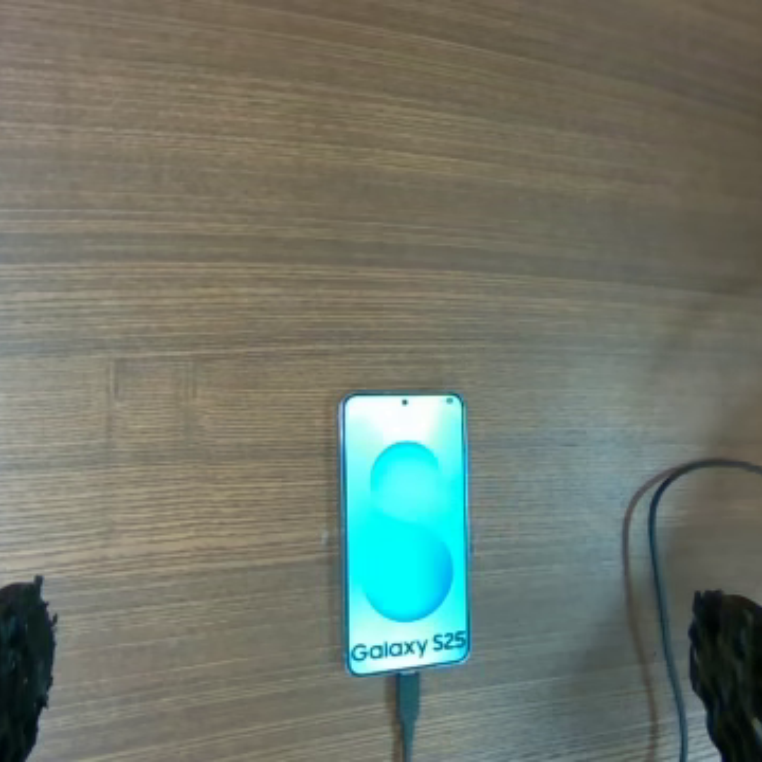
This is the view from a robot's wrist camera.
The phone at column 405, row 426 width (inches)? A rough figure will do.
3
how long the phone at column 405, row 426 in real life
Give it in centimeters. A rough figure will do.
15
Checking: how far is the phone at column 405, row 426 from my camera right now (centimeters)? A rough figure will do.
37
